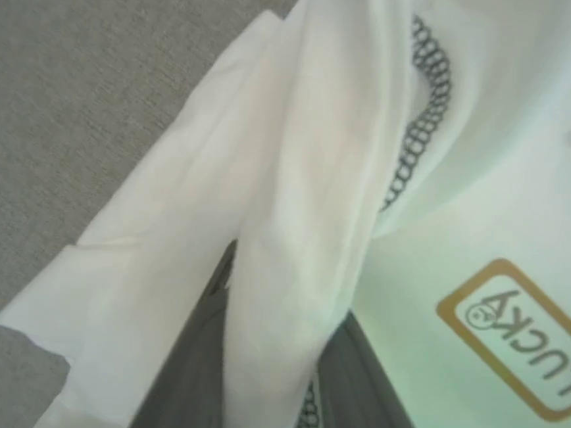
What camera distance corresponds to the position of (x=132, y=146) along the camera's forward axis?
0.11 meters

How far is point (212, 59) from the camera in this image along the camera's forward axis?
112 mm

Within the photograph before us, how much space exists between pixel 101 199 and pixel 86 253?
2.2 centimetres

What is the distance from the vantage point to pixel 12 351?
12.1 cm

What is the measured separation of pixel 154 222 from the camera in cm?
11.1

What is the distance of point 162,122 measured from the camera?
4.42 inches

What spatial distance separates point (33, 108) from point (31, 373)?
10.7 cm

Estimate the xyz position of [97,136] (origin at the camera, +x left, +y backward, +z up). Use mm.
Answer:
(68, -112, 28)

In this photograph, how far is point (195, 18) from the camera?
11.1 cm

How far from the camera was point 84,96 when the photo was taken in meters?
0.11

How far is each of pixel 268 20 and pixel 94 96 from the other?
0.222ft

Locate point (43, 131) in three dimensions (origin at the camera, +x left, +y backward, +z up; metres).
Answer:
(0.090, -0.113, 0.031)

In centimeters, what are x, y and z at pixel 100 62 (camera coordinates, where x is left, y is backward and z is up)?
(6.7, -11.2, 5.5)

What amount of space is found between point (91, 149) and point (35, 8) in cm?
5.9

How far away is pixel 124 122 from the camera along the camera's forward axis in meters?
0.11

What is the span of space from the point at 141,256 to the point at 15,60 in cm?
8.9

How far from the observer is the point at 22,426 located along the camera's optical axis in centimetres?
12.5
